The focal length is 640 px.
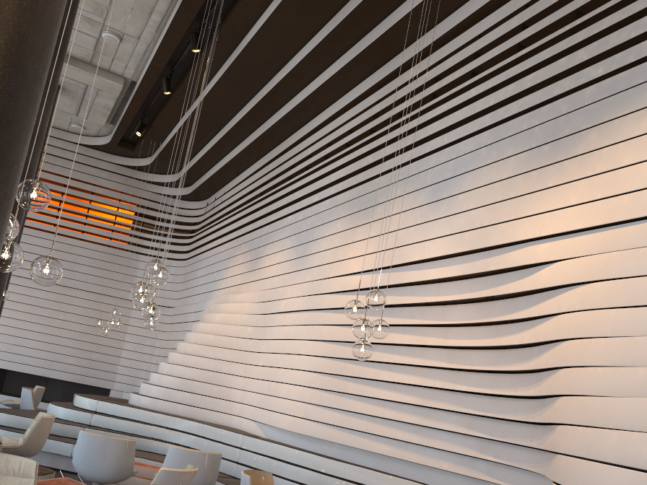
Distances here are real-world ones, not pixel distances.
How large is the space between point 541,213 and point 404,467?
2.91m

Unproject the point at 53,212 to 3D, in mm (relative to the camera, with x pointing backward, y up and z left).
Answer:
(-13804, 631, 5793)

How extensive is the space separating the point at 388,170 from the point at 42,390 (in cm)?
847

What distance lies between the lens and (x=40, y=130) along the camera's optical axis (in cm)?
614

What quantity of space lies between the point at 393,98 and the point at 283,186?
2802 millimetres

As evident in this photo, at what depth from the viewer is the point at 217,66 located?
9616mm

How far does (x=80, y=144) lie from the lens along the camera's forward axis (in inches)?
557

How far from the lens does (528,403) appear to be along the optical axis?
4.69 m

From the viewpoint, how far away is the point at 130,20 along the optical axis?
30.4ft

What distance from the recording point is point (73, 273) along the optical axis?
13724mm

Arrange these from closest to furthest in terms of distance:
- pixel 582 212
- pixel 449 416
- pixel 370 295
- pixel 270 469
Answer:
pixel 582 212 < pixel 370 295 < pixel 449 416 < pixel 270 469

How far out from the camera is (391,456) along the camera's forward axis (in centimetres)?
606

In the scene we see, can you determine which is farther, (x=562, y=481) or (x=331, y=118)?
(x=331, y=118)

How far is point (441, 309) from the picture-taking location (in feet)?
18.4

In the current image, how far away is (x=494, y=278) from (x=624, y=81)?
1.59 meters

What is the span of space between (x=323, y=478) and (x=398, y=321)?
196cm

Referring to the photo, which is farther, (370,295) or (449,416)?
(449,416)

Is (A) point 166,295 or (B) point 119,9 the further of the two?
(A) point 166,295

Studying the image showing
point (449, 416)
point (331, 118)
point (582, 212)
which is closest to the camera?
point (582, 212)

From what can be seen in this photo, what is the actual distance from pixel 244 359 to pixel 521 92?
5.22 m

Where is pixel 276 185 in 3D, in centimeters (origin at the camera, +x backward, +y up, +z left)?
(-1022, 89, 74)

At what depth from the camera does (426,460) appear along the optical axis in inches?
227

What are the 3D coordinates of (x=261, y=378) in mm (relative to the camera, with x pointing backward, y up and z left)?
(-8184, -1777, 809)
